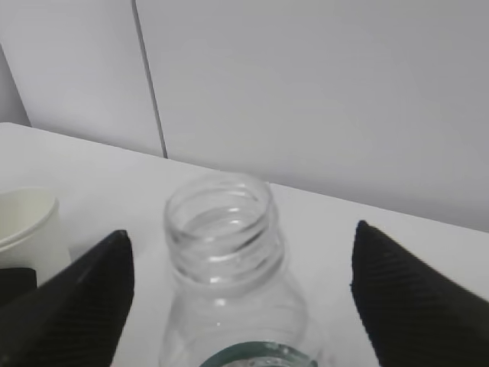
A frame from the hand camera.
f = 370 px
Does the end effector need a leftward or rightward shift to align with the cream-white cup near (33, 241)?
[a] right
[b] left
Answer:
b
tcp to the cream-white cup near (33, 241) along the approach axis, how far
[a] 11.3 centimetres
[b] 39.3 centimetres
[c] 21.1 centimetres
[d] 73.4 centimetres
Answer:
a
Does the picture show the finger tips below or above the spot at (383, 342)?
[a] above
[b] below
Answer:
a
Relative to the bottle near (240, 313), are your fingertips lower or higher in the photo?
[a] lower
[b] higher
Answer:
b
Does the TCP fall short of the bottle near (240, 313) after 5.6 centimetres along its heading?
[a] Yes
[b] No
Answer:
a
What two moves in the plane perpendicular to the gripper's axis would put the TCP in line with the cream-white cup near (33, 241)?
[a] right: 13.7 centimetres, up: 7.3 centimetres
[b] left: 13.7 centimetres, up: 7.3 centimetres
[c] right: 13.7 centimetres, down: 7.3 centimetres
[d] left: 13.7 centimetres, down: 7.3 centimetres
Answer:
d
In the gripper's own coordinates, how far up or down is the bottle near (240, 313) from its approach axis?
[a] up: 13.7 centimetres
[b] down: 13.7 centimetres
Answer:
b
